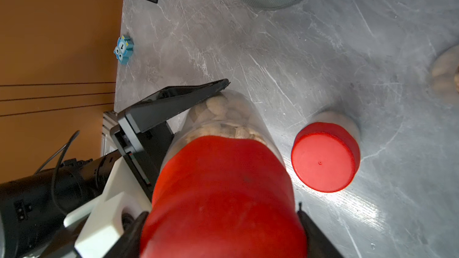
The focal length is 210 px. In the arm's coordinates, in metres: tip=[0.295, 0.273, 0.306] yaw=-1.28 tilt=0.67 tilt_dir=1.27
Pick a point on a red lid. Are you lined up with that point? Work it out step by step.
Red lid: pixel (325, 148)
Going straight down, the gripper lands at: (224, 222)
Error right in the image ~ 0.021 m
Error up in the image ~ -0.005 m (measured in the arm's xy plane; from this camera angle, the point appears above the landing spot)
Image right, in the arm's axes = (cos(yaw), sin(yaw)) = (cos(-1.28), sin(-1.28)) = (0.287, -0.958)
Image up, in the arm's axes = (-sin(yaw), cos(yaw)) = (0.958, 0.287)
Move = error right * image right + error up * image up = 0.021 * (0.287, -0.958) + (-0.005) * (0.958, 0.287) = (0.001, -0.022) m
Target = tip + move = (0.295, 0.273) + (0.001, -0.022) = (0.296, 0.251) m
Distance to move = sqrt(0.001**2 + (-0.022)**2) = 0.022 m
Lined up (within 0.02 m)? 0.022 >= 0.02, so no
